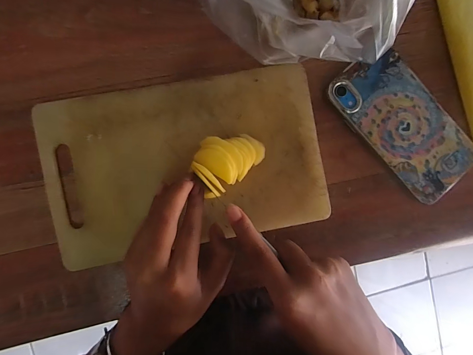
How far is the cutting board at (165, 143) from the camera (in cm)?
25.0
